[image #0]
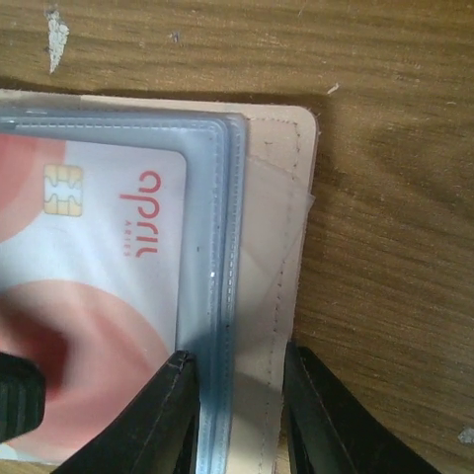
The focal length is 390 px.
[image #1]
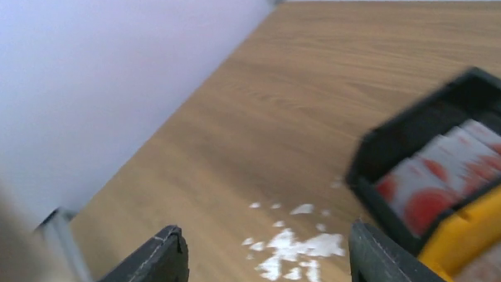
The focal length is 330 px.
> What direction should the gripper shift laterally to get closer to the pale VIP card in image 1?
right
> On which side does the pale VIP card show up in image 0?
left
